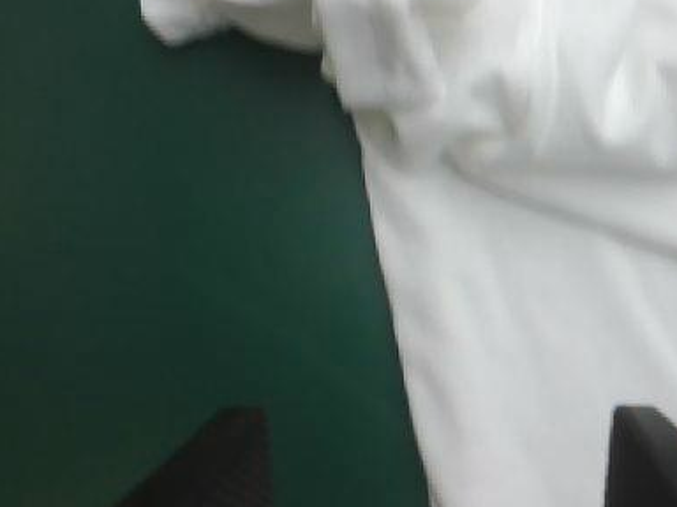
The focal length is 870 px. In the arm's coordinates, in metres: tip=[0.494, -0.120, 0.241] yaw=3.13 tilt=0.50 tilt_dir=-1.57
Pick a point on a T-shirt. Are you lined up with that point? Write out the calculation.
T-shirt: pixel (672, 175)
Where the gripper would land: (446, 406)
Offset right in the picture ≈ 0.075 m
Offset up in the picture ≈ 0.072 m
Picture right, in the arm's axes = (cos(yaw), sin(yaw)) = (cos(3.13), sin(3.13)) = (-1.000, 0.012)
Picture up, in the arm's axes = (-sin(yaw), cos(yaw)) = (-0.012, -1.000)
Move = offset right · picture right + offset up · picture up = 0.075 · (-1.000, 0.012) + 0.072 · (-0.012, -1.000) = (-0.076, -0.071) m
Goal = tip + move = (0.494, -0.120) + (-0.076, -0.071) = (0.418, -0.191) m
Distance to move = √((-0.076)² + (-0.071)²) = 0.104 m
Lined up (within 0.02 m)? 0.104 ≥ 0.02, so no
